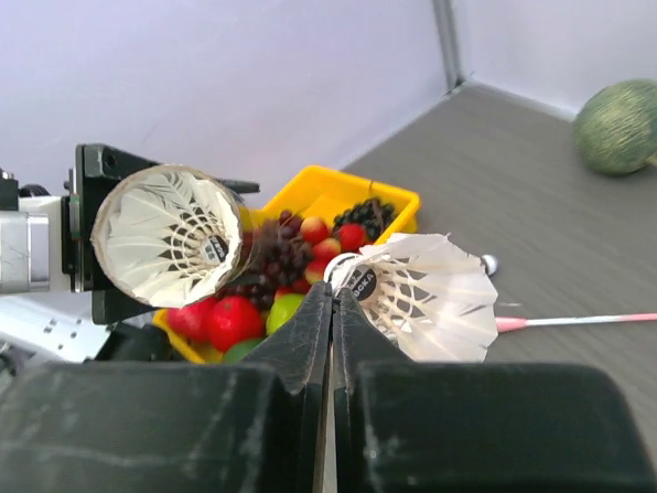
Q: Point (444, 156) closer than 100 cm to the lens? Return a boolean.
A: true
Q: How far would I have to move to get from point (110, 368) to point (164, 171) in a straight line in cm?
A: 17.5
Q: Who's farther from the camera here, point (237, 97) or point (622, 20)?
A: point (237, 97)
